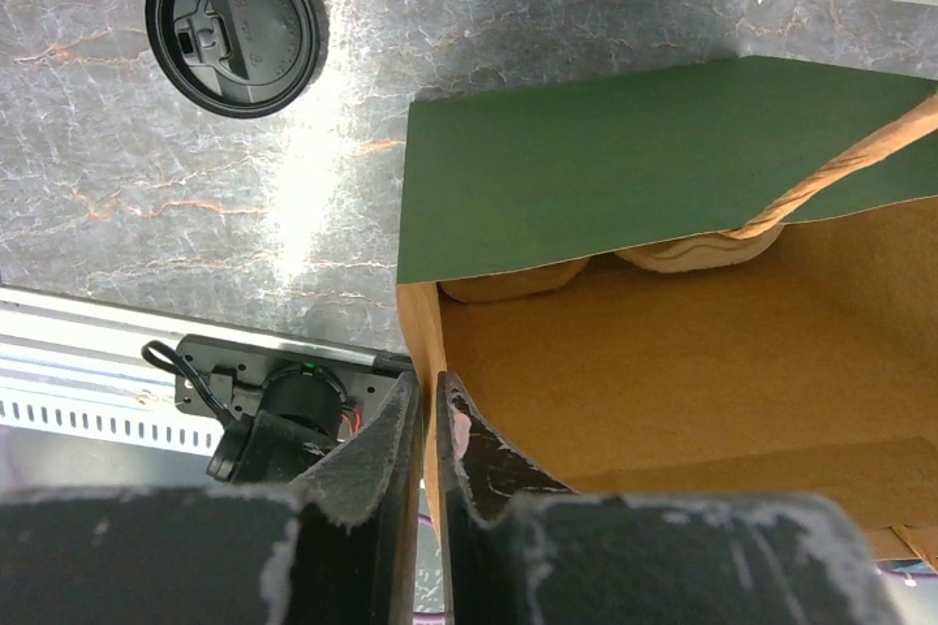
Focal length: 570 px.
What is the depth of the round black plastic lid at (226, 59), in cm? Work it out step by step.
Real size ≈ 8.9 cm
Opposite edges: (156, 59), (317, 59)
Size in the image = 317 - 156 = 161 px
Depth = focal length × real size / size in the image = 570 × 8.9 / 161 = 31.5 cm
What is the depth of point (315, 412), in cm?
39.8
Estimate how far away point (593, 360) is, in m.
0.284
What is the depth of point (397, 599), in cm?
6.2
